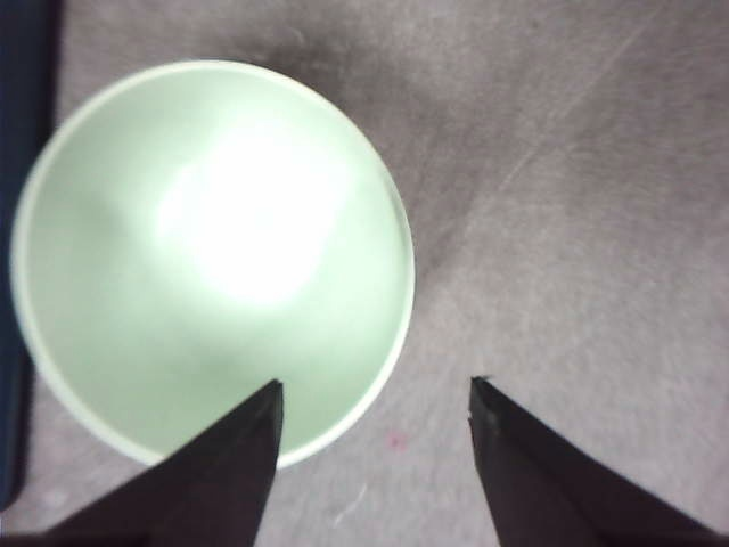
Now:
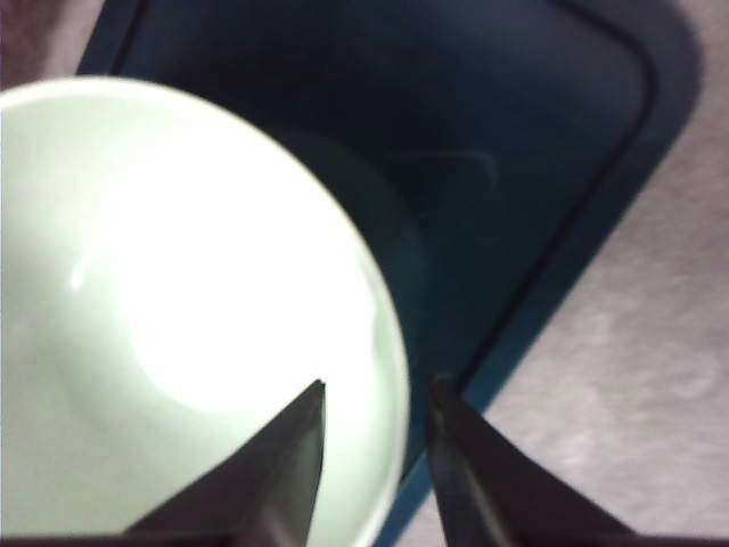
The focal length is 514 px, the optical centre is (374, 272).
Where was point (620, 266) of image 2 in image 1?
[83, 80]
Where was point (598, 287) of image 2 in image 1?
[78, 101]
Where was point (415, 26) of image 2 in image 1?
out of view
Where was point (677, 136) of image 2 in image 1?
out of view
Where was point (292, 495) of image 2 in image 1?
on the gripper
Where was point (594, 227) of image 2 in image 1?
[48, 61]
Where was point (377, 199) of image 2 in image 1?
out of view
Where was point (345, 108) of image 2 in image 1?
out of view
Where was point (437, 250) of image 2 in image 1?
out of view
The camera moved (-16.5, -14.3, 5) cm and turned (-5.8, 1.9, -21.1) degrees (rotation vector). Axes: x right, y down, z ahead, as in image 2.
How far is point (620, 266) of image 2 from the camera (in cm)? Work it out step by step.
Same point in image 1: (83, 80)
Lens distortion: small
Corrected for the turn = (83, 80) rotated by (5.8, -1.9, 21.1) degrees = (149, -89)
Disparity in x = 149 - 620 = -471 px
Pixels from centre = 149 - 374 = -225 px
Depth = (focal length × move right - pixels from centre × move ahead) / disparity = (514 × (-16.5) - (-225) × 5) / (-471) = (-8481 - (-1125)) / (-471) = -7356 / (-471) = 15.6 cm
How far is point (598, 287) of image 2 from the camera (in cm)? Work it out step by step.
Same point in image 1: (78, 101)
Lens distortion: small
Corrected for the turn = (78, 101) rotated by (5.8, -1.9, 21.1) degrees = (137, -69)
Disparity in x = 137 - 598 = -461 px
Pixels from centre = 137 - 374 = -237 px
Depth = (focal length × move right - pixels from centre × move ahead) / disparity = (514 × (-16.5) - (-237) × 5) / (-461) = (-8481 - (-1185)) / (-461) = -7296 / (-461) = 15.8 cm
